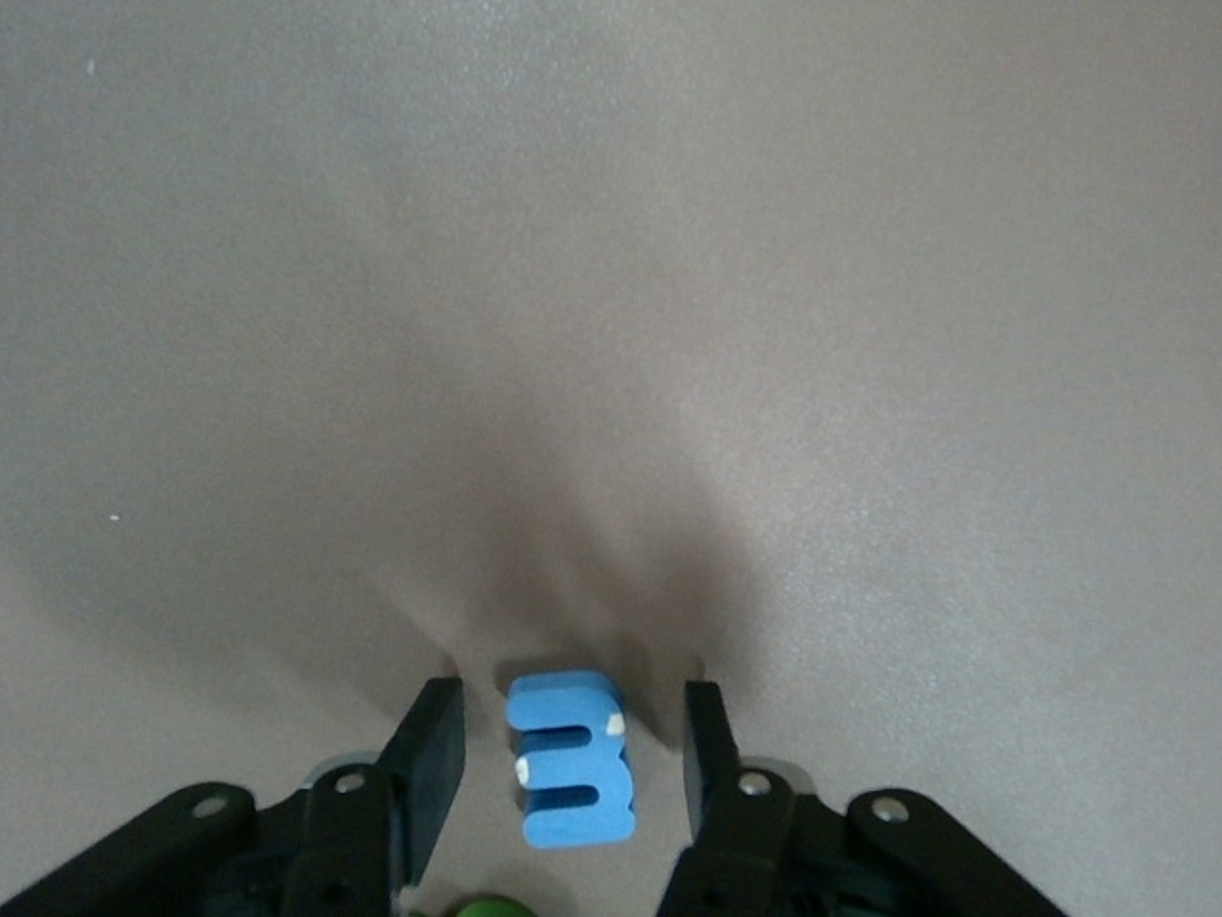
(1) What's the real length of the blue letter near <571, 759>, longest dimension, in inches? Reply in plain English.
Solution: Along its longest axis, the blue letter near <571, 759> measures 1.4 inches.
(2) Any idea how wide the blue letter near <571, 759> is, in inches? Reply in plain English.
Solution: Edge to edge, the blue letter near <571, 759> spans 0.9 inches.
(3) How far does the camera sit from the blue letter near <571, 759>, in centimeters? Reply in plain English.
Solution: The range from the camera to the blue letter near <571, 759> is 14.8 centimeters.
